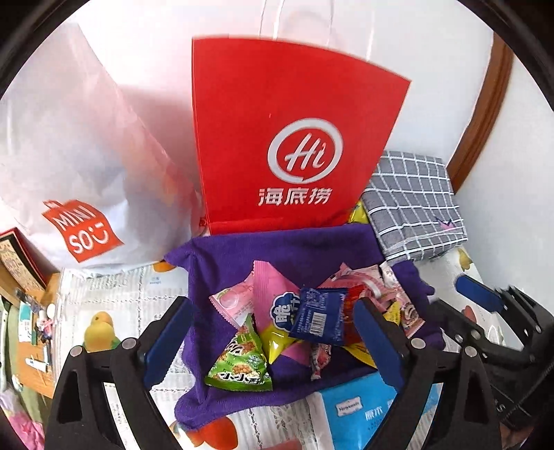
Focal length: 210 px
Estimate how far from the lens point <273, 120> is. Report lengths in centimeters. 17.3 centimeters
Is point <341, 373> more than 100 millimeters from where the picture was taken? Yes
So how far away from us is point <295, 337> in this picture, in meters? 0.176 meters
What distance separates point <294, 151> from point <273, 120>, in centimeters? 4.5 centimeters
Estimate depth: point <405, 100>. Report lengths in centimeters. 29.4 centimeters
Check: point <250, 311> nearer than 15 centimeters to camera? No
